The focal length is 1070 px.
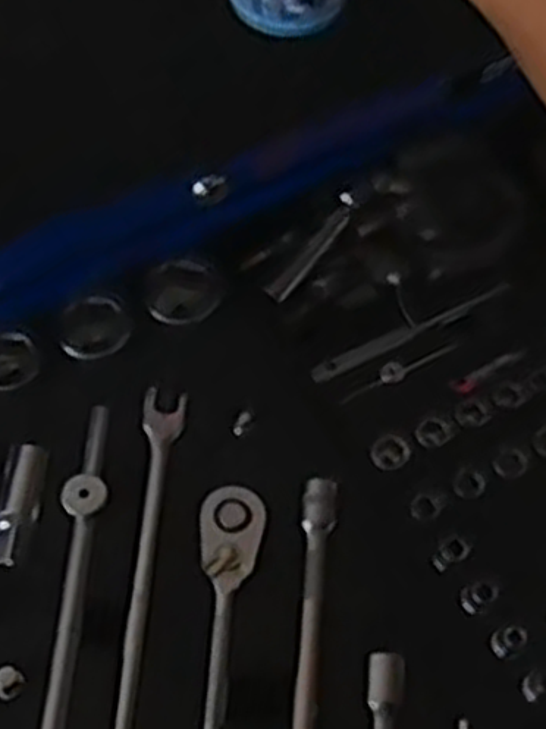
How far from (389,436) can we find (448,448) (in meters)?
0.031

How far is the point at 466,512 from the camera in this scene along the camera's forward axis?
1.749 ft

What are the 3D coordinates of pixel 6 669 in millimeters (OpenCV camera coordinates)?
(-122, 139, 474)

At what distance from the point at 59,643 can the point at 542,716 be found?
230 mm

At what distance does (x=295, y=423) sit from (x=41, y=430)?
0.131 m

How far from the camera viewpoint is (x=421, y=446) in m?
0.555

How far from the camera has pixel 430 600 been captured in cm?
51.5

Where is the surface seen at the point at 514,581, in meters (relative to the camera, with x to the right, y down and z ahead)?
(0.118, 0.106, 0.519)

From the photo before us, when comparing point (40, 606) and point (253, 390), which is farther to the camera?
point (253, 390)

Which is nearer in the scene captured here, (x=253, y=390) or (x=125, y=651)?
(x=125, y=651)

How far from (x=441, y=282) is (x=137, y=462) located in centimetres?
20.7

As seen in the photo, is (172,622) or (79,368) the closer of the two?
(172,622)

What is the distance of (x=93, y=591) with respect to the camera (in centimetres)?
50.8

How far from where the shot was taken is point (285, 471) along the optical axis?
1.793ft

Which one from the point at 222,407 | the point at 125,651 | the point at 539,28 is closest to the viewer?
the point at 539,28

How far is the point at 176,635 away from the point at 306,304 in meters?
0.195

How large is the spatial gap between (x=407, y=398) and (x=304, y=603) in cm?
12.9

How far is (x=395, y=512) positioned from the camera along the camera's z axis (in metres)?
0.534

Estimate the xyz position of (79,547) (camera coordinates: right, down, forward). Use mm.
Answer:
(-95, 90, 518)

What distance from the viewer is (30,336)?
0.565 metres

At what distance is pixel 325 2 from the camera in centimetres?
58.1

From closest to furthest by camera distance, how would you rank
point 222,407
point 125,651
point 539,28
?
point 539,28, point 125,651, point 222,407

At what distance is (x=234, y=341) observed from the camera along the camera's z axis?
0.579m
